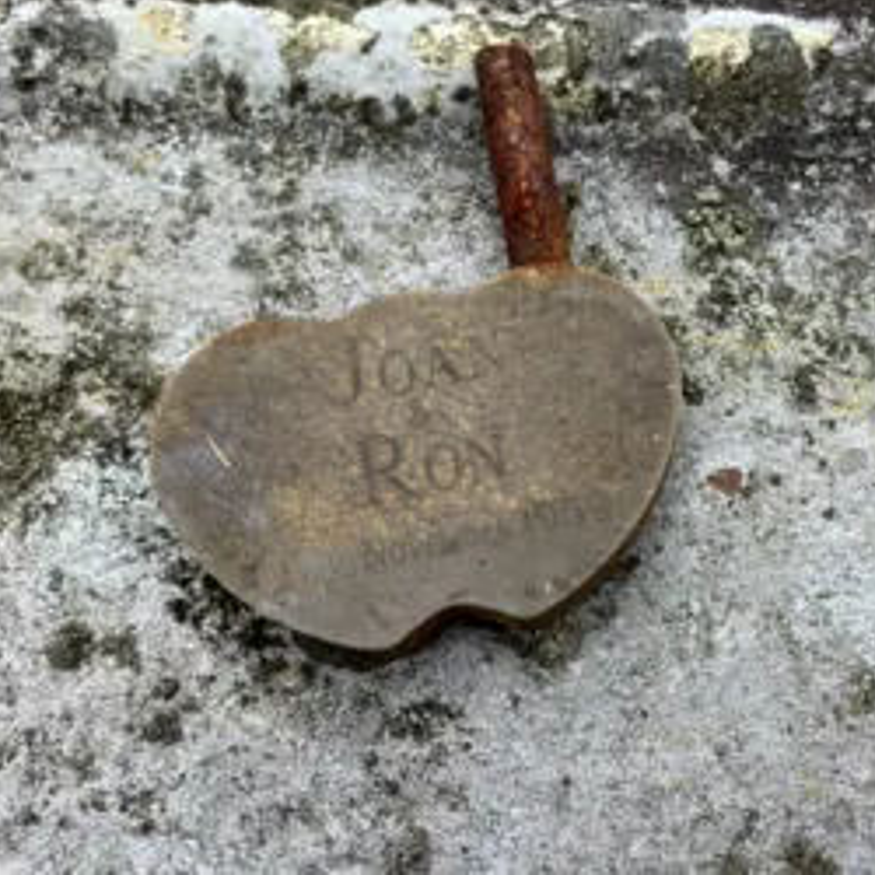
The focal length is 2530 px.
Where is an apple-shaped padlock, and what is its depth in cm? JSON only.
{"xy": [432, 432], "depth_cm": 25.5}
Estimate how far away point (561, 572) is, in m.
0.250
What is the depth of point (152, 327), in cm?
27.2
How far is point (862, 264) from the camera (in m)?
0.277
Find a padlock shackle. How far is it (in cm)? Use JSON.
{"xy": [523, 159], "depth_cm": 27.2}
